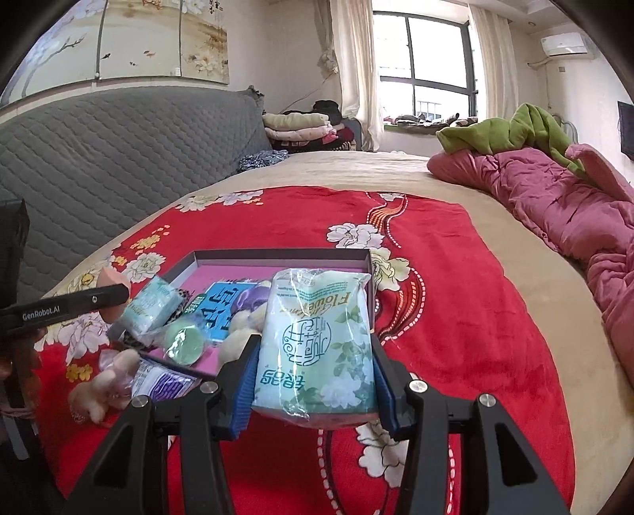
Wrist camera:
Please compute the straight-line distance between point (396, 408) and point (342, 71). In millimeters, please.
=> ~2851 mm
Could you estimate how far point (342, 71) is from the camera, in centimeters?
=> Point (342, 71) sits about 185.9 cm away.
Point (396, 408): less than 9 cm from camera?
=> yes
